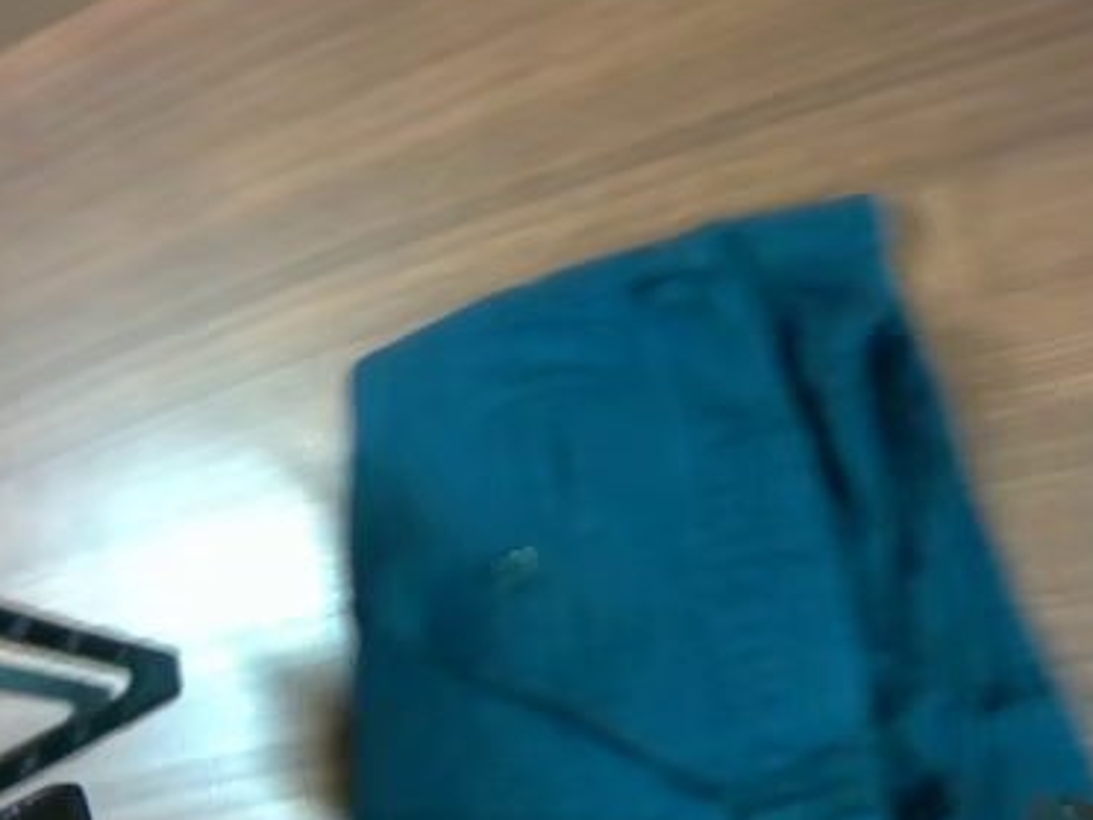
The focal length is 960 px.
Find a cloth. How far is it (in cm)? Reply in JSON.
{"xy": [712, 721], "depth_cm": 33.0}
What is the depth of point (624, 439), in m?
0.360
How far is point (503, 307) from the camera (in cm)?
38.9
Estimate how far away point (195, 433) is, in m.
0.479
